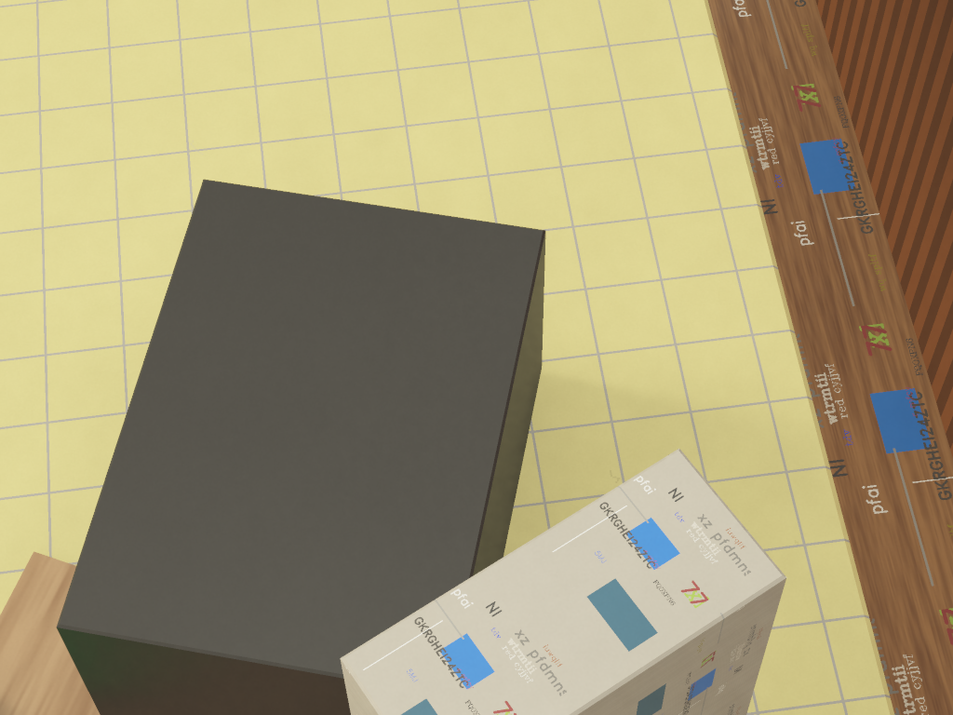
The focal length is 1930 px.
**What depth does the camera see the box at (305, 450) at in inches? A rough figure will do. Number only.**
22

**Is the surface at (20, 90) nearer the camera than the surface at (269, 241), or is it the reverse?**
surface at (269, 241)

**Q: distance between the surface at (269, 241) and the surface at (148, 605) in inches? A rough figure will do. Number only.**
5

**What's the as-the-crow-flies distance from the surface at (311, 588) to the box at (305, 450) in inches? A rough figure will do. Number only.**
2

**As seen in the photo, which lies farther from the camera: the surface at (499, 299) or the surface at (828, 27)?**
surface at (828, 27)

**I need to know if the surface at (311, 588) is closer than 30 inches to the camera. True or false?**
True.

